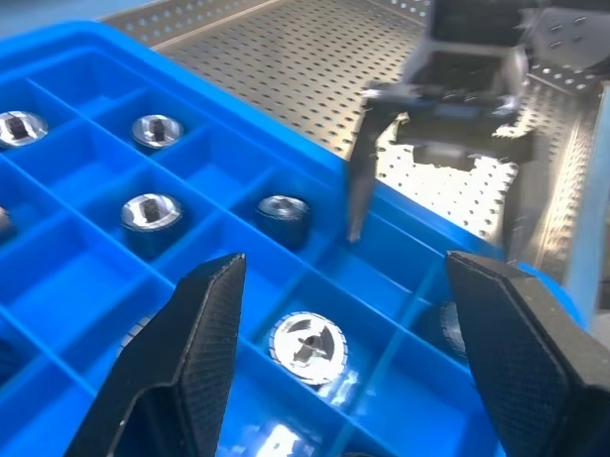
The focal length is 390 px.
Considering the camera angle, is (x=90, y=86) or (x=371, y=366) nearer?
(x=371, y=366)

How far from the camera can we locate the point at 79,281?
0.203 m

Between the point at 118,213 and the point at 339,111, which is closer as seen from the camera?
the point at 118,213

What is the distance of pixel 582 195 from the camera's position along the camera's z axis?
342mm

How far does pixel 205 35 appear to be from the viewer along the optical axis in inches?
17.27

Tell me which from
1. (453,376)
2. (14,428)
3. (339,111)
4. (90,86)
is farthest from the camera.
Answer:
(339,111)

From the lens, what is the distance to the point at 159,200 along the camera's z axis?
0.221m

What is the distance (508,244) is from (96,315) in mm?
181

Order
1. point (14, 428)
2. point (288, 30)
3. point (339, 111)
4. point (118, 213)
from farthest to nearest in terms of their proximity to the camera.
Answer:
1. point (288, 30)
2. point (339, 111)
3. point (118, 213)
4. point (14, 428)

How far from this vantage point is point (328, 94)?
401 millimetres

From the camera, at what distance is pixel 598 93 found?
47.7 cm

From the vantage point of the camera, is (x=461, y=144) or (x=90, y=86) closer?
(x=461, y=144)

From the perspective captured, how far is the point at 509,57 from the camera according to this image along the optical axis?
0.169 meters

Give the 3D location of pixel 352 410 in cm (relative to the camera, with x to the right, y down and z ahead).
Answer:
(2.1, 8.2, 17.3)

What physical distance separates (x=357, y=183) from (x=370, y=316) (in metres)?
0.066

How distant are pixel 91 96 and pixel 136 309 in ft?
0.606

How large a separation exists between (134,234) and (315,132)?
0.199 metres

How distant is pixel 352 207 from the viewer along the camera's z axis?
0.190m

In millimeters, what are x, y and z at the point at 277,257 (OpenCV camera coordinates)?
(-15, 16, 208)

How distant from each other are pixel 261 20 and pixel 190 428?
51.5cm

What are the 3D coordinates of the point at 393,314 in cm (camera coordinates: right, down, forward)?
(5.0, 4.9, 21.9)

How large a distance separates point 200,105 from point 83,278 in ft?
0.413

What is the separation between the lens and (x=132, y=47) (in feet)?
0.860
